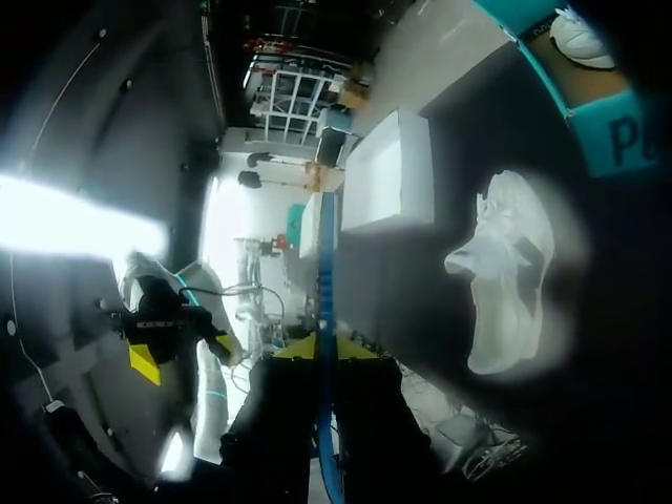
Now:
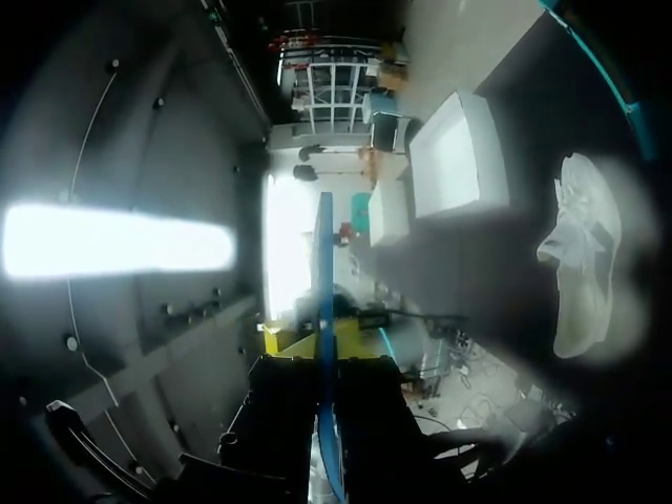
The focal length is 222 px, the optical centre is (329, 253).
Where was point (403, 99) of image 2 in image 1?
[359, 118]
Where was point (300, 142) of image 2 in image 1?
[251, 147]
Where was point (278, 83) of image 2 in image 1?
[244, 85]
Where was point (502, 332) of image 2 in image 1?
[420, 346]
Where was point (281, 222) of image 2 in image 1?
[219, 226]
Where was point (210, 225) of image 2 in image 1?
[150, 220]
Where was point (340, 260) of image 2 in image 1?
[272, 271]
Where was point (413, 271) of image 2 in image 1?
[337, 284]
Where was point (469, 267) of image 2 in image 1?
[389, 281]
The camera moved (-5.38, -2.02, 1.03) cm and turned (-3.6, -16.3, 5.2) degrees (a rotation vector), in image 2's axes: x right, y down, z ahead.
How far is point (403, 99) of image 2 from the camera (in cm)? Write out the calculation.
Match in image 1: (359, 118)
Lens distortion: too large to triangulate
Depth ≈ 256.6 cm
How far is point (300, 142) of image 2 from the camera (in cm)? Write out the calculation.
Match in image 1: (251, 147)
Lens distortion: too large to triangulate
Depth ≈ 452.7 cm
